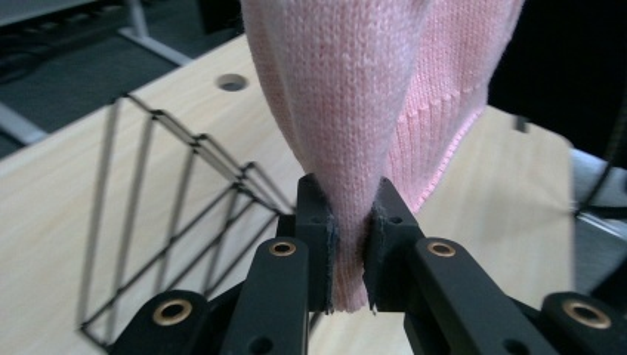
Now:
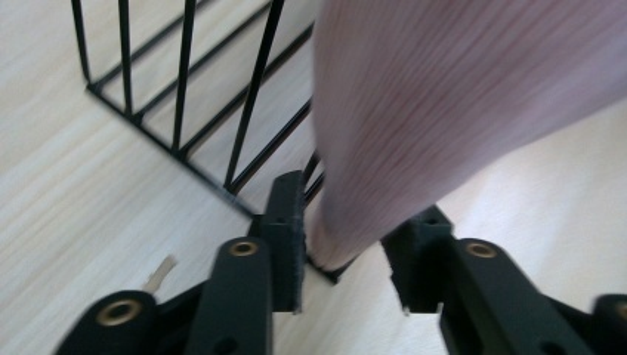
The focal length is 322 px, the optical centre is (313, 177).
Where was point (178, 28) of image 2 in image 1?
[144, 271]
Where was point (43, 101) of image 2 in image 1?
[43, 341]
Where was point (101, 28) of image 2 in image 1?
[91, 276]
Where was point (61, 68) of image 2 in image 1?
[60, 312]
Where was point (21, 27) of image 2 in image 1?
[35, 282]
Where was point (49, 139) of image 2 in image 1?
out of view
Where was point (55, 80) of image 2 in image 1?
[54, 322]
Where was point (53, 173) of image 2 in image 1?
out of view
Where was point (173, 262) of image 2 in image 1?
out of view
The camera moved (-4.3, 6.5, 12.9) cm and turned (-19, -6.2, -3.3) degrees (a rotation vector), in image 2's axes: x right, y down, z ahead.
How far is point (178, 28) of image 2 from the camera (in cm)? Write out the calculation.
Same point in image 1: (144, 271)
Lens distortion: small
With the camera's turn undone = (144, 271) rotated by (19, 6.2, 3.3) degrees = (189, 152)
Shift in y = 152 − 28 = 124 px
Pixels from centre = 152 − 177 = -25 px
Depth = (focal length × move down − pixels from centre × move ahead) / shift = (322 × 6.5 − (-25) × 12.9) / 124 = (2093 − (-322.5)) / 124 = 2415.5 / 124 = 19.5 cm
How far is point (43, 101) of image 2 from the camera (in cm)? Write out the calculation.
Same point in image 1: (43, 341)
Lens distortion: small
With the camera's turn undone = (43, 341) rotated by (19, 6.2, 3.3) degrees = (113, 203)
Shift in y = 203 − 101 = 102 px
Pixels from centre = 203 − 177 = 26 px
Depth = (focal length × move down − pixels from centre × move ahead) / shift = (322 × 6.5 − 26 × 12.9) / 102 = (2093 − 335.4) / 102 = 1757.6 / 102 = 17.2 cm
